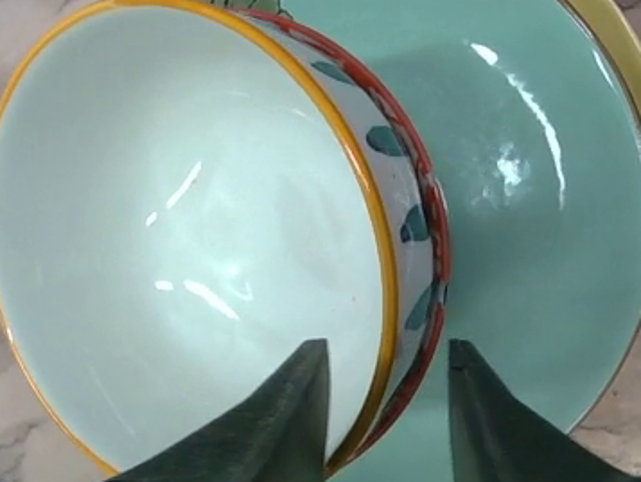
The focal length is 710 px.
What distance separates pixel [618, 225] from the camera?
Maybe 0.212 metres.
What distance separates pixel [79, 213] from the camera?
Maybe 0.187 metres.
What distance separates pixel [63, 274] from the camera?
Maybe 0.188 metres.
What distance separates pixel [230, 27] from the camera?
Maybe 0.140 metres.
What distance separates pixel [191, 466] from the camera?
Maybe 0.086 metres.
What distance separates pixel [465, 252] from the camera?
Maybe 0.234 metres.
